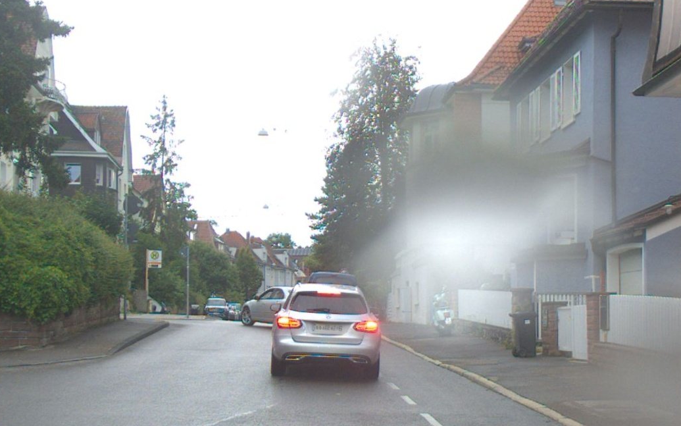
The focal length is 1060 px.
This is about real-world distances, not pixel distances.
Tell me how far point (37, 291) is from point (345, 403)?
1079 cm

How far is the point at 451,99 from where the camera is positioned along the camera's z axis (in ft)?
141

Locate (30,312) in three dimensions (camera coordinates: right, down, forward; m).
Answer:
(-6.40, 1.97, 22.07)

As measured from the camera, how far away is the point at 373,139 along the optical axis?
52.0 metres

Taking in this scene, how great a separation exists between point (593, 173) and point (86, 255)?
12.2 metres

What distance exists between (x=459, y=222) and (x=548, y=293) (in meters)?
17.6

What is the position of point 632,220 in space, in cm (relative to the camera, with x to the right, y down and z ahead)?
(690, 17, 2494)

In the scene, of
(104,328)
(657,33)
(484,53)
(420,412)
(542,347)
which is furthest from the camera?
(484,53)

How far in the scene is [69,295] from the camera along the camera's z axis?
22946 millimetres

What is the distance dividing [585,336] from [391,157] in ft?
108

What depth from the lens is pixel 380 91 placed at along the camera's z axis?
53500 millimetres

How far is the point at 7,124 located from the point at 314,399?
57.8 feet

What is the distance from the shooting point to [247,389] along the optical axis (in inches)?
590

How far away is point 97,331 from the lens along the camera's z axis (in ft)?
85.4

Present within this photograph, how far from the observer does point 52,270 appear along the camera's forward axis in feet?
74.2

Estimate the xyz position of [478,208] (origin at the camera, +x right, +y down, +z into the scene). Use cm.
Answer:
(532, -17, 4084)

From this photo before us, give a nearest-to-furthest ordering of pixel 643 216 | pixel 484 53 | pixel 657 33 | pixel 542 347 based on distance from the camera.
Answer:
pixel 657 33 < pixel 542 347 < pixel 643 216 < pixel 484 53

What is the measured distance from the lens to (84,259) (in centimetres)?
2400

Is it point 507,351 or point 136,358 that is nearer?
point 136,358

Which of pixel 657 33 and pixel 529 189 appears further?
pixel 529 189

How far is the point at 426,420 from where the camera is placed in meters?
12.0

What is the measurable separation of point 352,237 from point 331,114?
19.4 feet

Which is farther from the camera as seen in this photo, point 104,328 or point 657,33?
point 104,328
